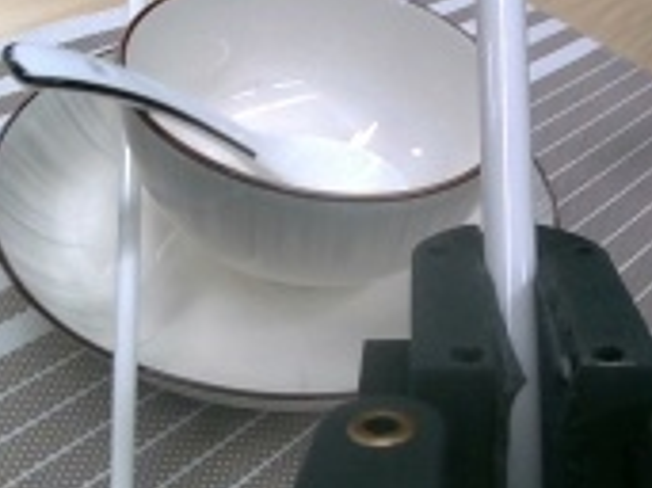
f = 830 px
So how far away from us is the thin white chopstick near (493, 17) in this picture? 0.097 metres
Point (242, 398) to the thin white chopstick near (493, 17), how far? 0.138 metres
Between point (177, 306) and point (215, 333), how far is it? 0.016 metres
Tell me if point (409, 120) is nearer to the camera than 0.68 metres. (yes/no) yes
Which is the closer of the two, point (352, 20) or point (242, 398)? point (242, 398)
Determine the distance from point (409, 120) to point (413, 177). 0.022 metres
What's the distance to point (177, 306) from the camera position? 0.260 metres
